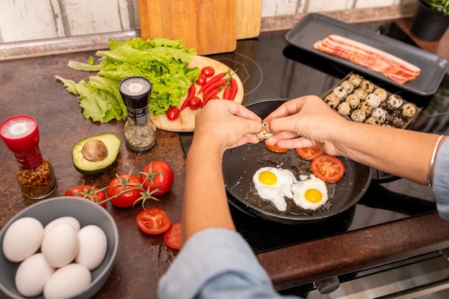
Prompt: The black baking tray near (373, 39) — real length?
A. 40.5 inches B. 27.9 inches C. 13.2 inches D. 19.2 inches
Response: C. 13.2 inches

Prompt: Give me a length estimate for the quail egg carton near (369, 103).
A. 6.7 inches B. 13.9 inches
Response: A. 6.7 inches

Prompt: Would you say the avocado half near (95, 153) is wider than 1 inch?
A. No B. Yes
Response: B. Yes

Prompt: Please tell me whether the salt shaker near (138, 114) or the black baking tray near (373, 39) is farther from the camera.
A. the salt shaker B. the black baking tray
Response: B. the black baking tray

